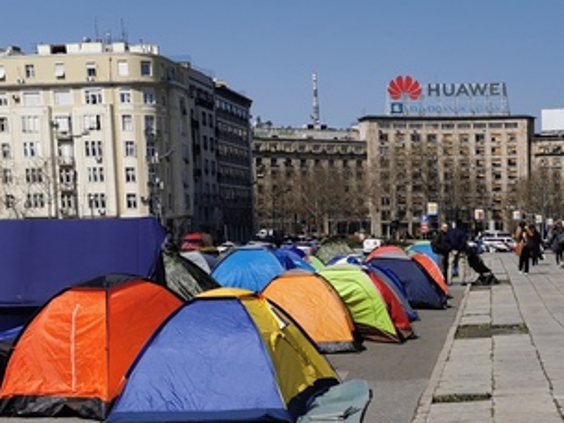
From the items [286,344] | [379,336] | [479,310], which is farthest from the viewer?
[479,310]

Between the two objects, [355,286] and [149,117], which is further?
[149,117]

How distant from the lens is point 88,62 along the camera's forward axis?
269ft

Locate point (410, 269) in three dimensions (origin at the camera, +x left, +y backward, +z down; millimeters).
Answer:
(-3100, -18770, 1406)

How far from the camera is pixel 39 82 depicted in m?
83.1

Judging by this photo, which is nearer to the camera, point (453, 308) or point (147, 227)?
point (147, 227)

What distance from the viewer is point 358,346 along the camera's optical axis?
495 inches

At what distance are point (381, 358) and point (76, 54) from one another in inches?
2979

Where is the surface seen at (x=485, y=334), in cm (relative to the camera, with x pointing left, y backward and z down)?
(-353, -1344, 214)

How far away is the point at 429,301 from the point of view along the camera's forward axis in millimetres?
18488

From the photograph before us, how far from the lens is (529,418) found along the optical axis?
7.32 m

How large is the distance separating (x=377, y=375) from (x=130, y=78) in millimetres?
74200

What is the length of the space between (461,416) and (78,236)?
6317 millimetres

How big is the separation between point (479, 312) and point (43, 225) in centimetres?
963

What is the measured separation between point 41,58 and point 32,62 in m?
1.08

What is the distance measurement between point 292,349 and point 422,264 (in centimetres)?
1083

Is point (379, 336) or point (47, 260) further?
point (379, 336)

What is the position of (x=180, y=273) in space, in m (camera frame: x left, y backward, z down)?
(1.97, -15.91, 1.24)

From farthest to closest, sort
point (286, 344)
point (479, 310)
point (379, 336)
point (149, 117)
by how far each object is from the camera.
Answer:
point (149, 117) > point (479, 310) > point (379, 336) > point (286, 344)

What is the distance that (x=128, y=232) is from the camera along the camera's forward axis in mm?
11787

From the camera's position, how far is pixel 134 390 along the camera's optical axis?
27.3 ft

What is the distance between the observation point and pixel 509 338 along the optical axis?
12.8 meters

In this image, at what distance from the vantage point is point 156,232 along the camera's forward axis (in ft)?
39.2
